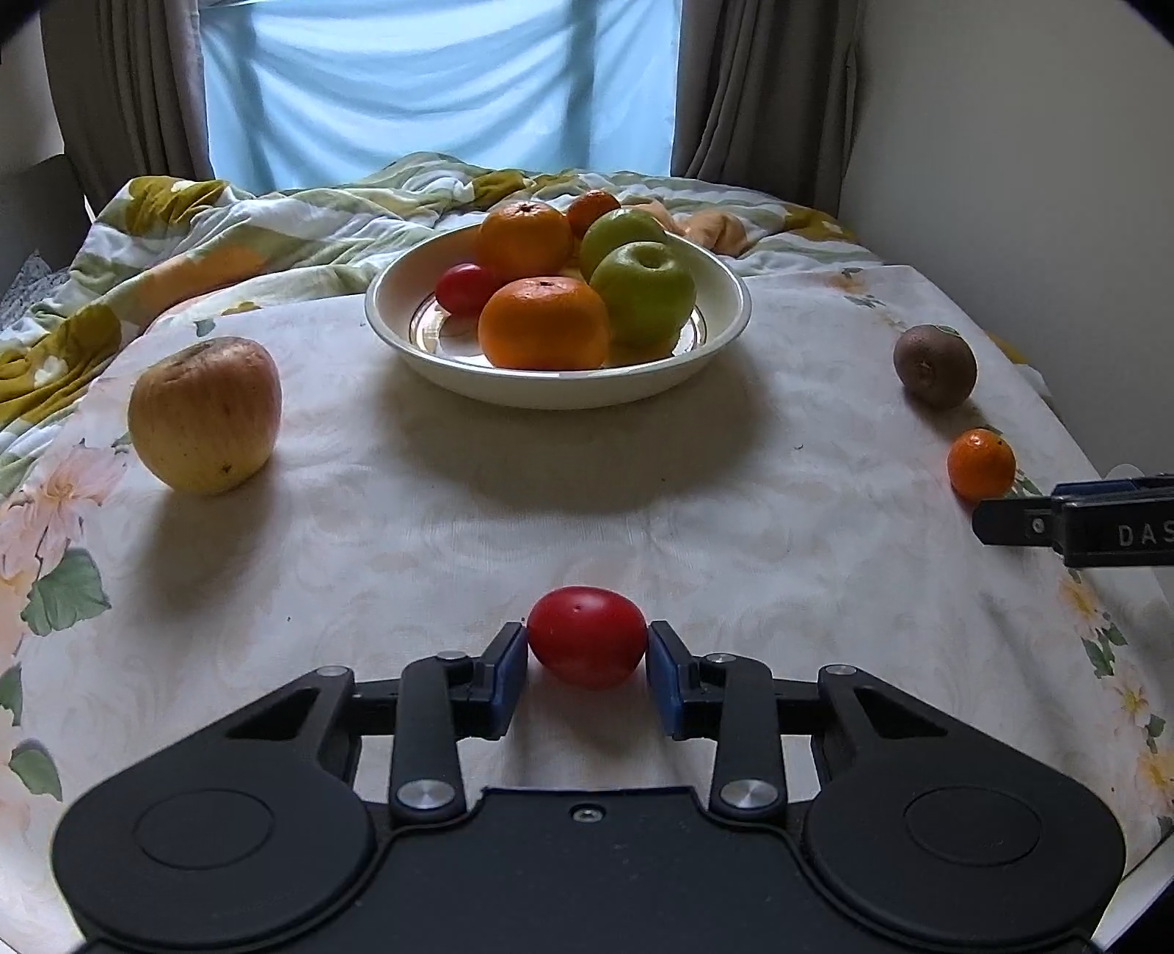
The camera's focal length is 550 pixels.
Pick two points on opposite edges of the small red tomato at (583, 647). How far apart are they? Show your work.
Actual size ≈ 2.8 cm
Endpoints: (576, 685), (596, 587)
Apparent size = √((596 − 576)² + (685 − 587)²) = 100 px
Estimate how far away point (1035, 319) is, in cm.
63.1
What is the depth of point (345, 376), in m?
0.256
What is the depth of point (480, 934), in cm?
4.0
